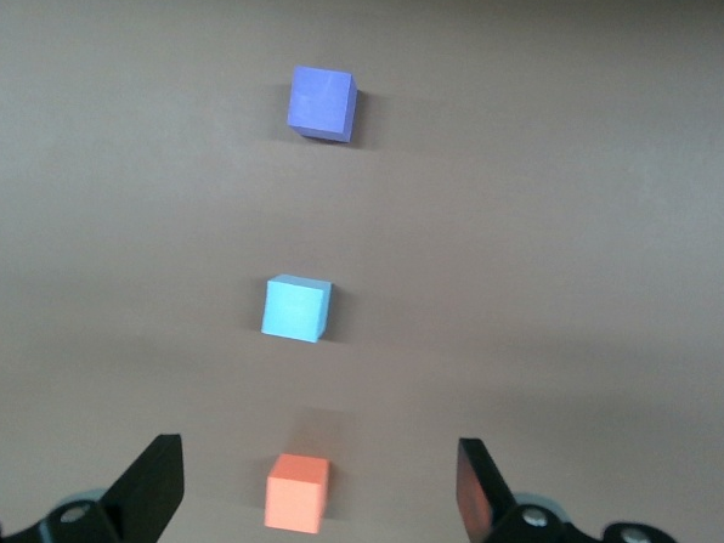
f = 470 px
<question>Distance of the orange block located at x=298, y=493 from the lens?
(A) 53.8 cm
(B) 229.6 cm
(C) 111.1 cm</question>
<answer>A</answer>
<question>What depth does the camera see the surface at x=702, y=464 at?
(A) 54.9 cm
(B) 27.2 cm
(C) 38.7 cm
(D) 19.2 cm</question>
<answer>A</answer>
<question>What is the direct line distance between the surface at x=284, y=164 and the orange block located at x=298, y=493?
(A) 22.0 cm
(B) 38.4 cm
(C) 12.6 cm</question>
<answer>B</answer>
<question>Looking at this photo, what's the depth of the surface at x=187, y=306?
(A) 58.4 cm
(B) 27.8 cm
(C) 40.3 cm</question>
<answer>A</answer>
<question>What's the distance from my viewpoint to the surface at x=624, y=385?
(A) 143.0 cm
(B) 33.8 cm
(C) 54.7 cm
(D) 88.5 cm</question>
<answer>C</answer>
